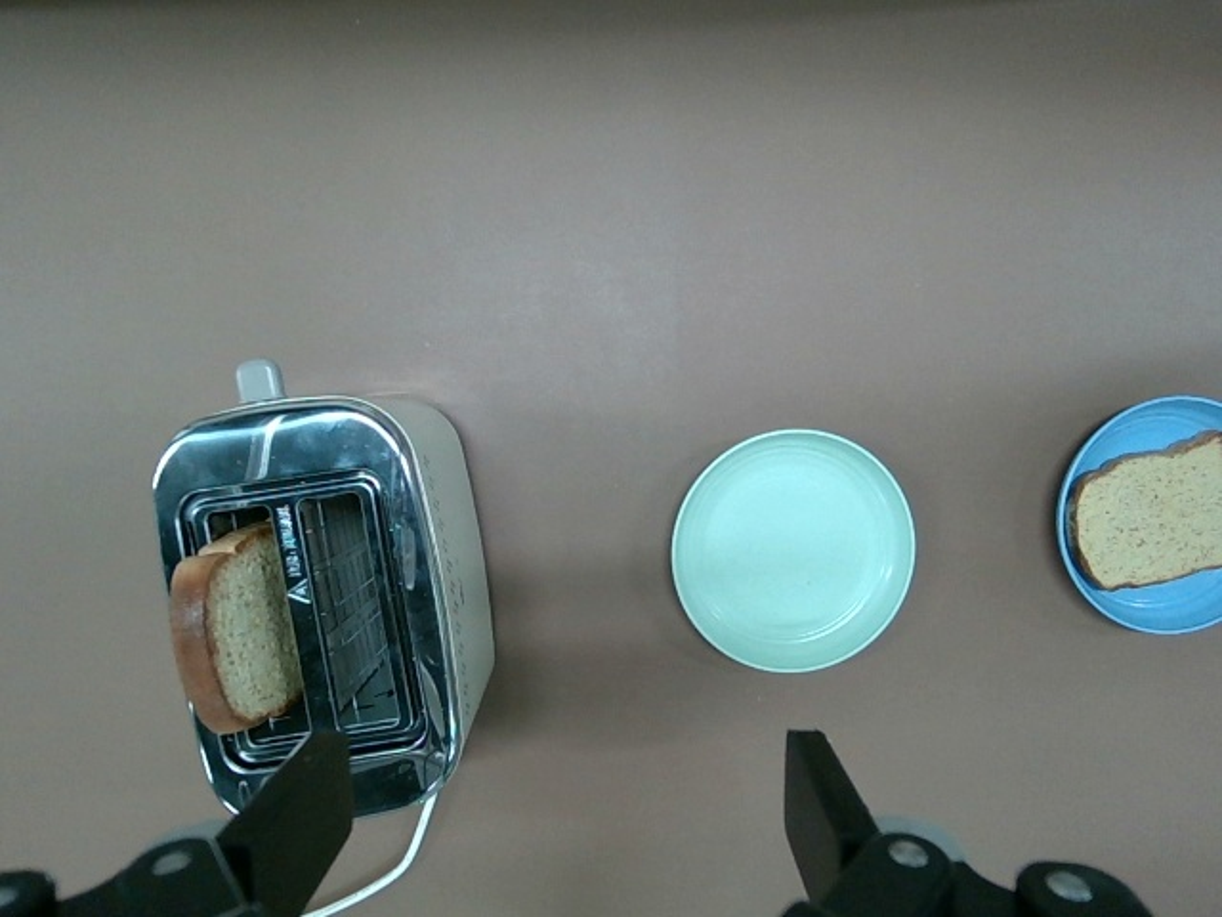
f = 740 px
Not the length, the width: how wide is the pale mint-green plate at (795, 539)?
19.7 centimeters

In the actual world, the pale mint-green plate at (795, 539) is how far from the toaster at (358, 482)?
35.5 centimeters

